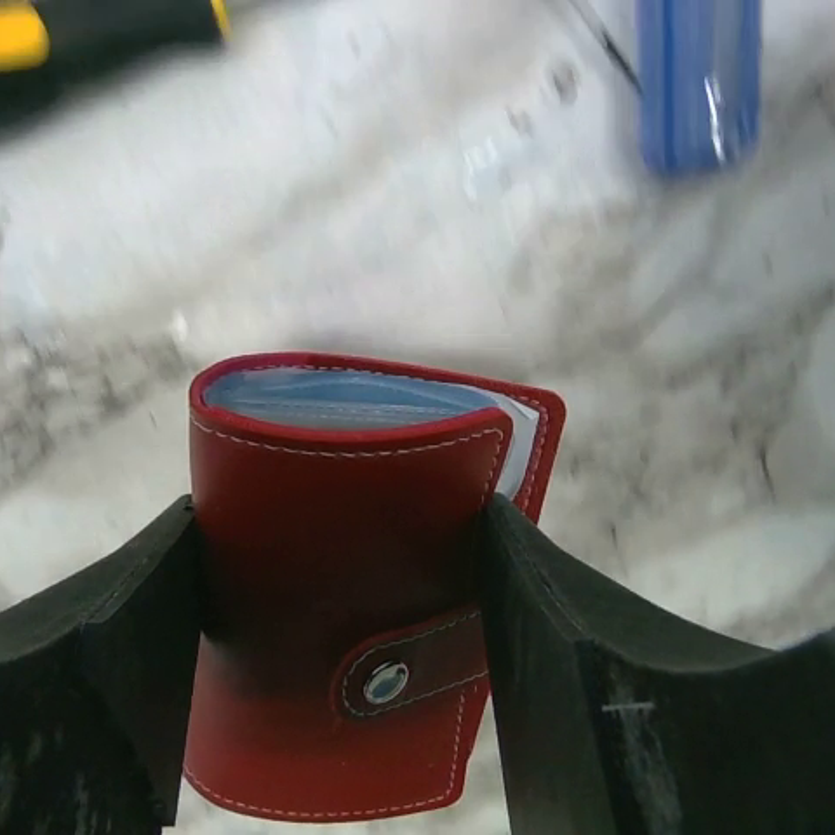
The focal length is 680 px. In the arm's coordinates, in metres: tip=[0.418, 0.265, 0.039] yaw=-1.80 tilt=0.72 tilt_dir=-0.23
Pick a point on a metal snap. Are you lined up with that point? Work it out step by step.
Metal snap: pixel (390, 677)
Going straight down, the gripper lands at: (351, 511)
Gap right in the image ≈ 0.009 m
Gap up in the image ≈ -0.028 m
Image right, in the arm's axes = (cos(yaw), sin(yaw)) = (cos(-1.80), sin(-1.80)) = (-0.227, -0.974)
Image up, in the arm's axes = (-sin(yaw), cos(yaw)) = (0.974, -0.227)
Move = gap right × image right + gap up × image up = 0.009 × (-0.227, -0.974) + (-0.028) × (0.974, -0.227) = (-0.029, -0.002) m
Goal = tip + move = (0.418, 0.265) + (-0.029, -0.002) = (0.389, 0.263) m
Length of the move = √((-0.029)² + (-0.002)²) = 0.029 m
Lined up (within 0.02 m)? 0.029 ≥ 0.02, so no
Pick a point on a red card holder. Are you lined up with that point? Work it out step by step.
Red card holder: pixel (343, 674)
Going straight down, the gripper lands at: (351, 511)
Gap right in the image ≈ 0.000 m
Gap up in the image ≈ -0.025 m
Image right, in the arm's axes = (cos(yaw), sin(yaw)) = (cos(-1.80), sin(-1.80)) = (-0.227, -0.974)
Image up, in the arm's axes = (-sin(yaw), cos(yaw)) = (0.974, -0.227)
Move = gap right × image right + gap up × image up = 0.000 × (-0.227, -0.974) + (-0.025) × (0.974, -0.227) = (-0.024, 0.006) m
Goal = tip + move = (0.418, 0.265) + (-0.024, 0.006) = (0.394, 0.271) m
Length of the move = √((-0.024)² + 0.006²) = 0.025 m
Lined up (within 0.02 m)? 0.025 ≥ 0.02, so no
